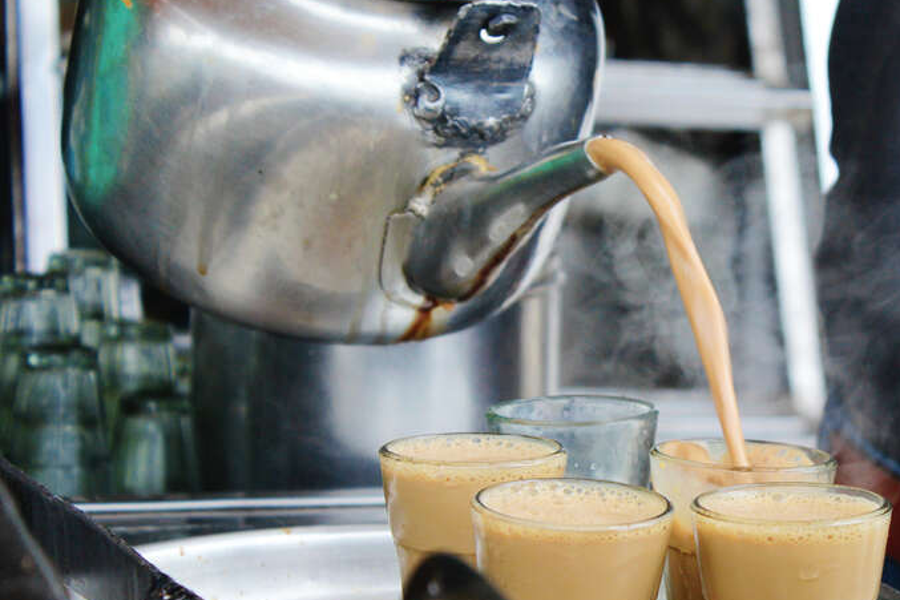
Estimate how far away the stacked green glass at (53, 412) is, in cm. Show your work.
Edge pixels: (70, 344), (70, 499)
Physical size ≈ 6.8 cm
Size in pixels = 499 - 344 = 155 px
Focal length ≈ 2820 px
Depth = focal length * physical size / size in pixels = 2820 * 6.8 / 155 = 123.7 cm
